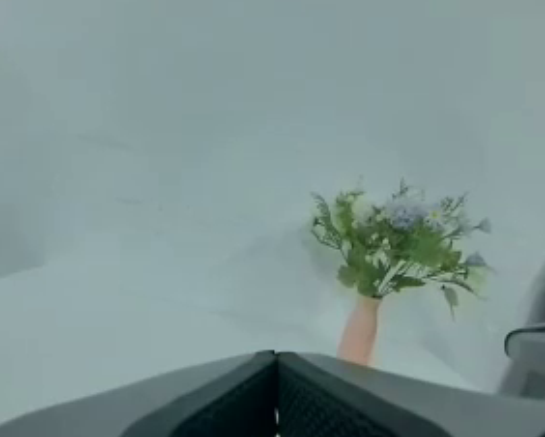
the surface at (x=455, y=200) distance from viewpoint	37.5 cm
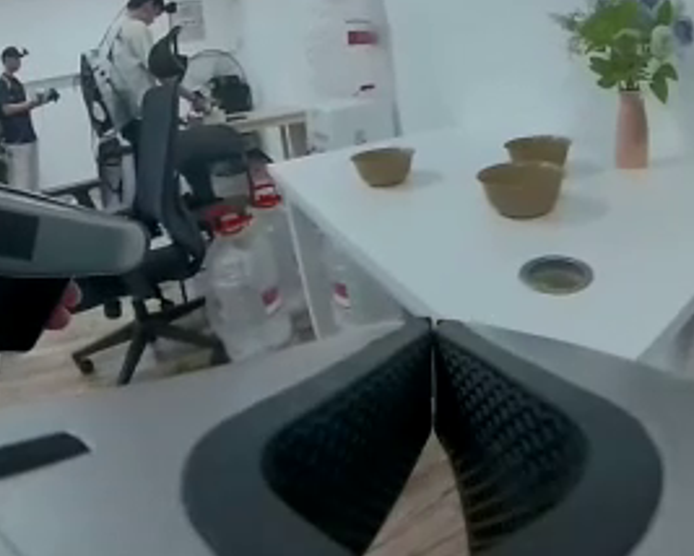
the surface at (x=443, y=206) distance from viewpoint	53.8 cm
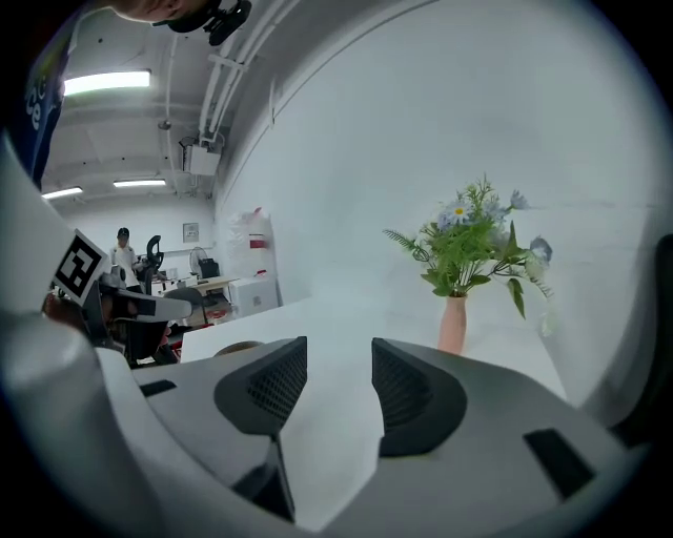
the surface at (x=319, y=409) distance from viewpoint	19.6 cm
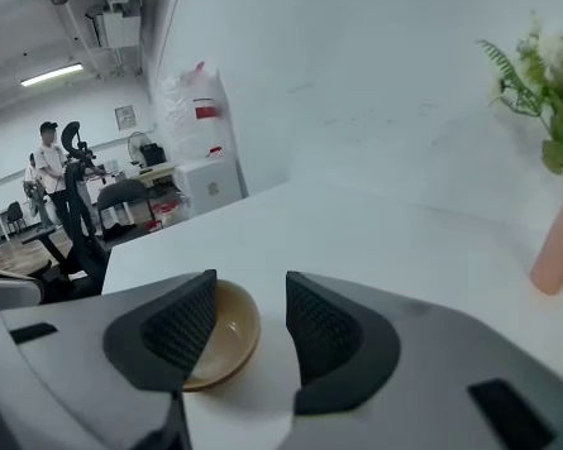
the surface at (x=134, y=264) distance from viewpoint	32.8 cm
